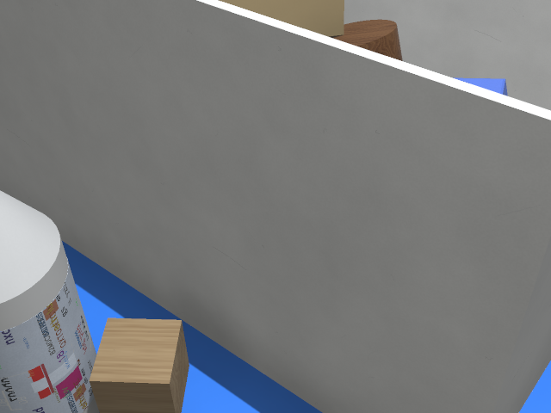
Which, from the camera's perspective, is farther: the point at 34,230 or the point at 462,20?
the point at 462,20

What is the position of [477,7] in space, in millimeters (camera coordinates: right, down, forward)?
(150, -148, 521)

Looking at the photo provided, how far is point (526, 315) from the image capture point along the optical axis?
0.25 m

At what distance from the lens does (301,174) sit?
284 mm

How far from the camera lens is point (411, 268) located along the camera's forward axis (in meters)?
0.27

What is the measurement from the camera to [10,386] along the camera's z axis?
326 millimetres

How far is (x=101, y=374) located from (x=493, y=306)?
200 mm

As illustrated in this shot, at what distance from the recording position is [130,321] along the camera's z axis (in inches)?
14.92

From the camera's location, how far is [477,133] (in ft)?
0.72

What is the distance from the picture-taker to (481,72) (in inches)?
21.59

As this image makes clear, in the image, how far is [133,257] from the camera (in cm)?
42.9

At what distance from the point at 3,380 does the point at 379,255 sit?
0.18 metres

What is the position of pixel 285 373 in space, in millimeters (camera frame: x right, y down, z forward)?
(5, 92, 384)

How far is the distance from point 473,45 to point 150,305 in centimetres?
31.4

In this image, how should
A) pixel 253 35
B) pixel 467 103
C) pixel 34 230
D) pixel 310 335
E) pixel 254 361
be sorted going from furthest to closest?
pixel 254 361
pixel 310 335
pixel 34 230
pixel 253 35
pixel 467 103

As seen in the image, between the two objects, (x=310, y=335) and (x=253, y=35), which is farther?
(x=310, y=335)

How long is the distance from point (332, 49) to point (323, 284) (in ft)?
0.39
